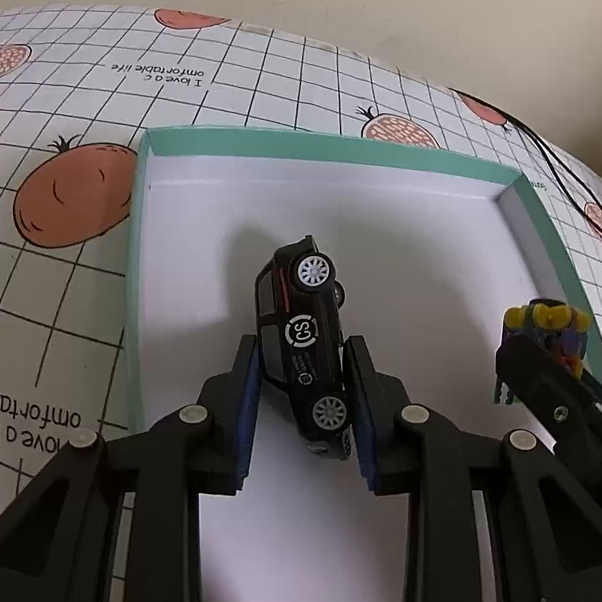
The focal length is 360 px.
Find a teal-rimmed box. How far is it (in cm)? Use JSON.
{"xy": [548, 259], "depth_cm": 18.1}
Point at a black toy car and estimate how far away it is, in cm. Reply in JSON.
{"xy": [298, 294], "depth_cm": 10.9}
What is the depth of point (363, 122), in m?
0.233
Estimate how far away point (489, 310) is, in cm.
17.4
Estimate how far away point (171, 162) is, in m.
0.154
